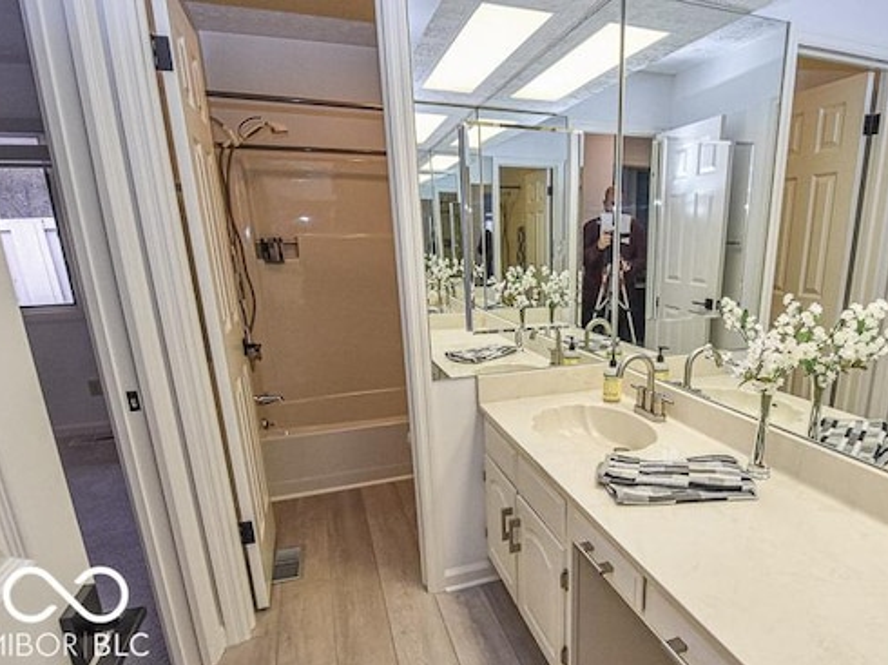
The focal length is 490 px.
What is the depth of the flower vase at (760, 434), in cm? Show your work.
Edges: (762, 389), (758, 479)
Actual size ≈ 24.2 cm
Size in the image = √((762 − 758)² + (479 − 389)²) = 90 px
Depth = focal length × actual size / size in the image = 490 × 24.2 / 90 = 131.8 cm
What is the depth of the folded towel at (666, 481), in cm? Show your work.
Edges: (596, 478), (754, 478)
Actual size ≈ 38.4 cm
Size in the image = 754 − 596 = 158 px
Depth = focal length × actual size / size in the image = 490 × 38.4 / 158 = 119.1 cm
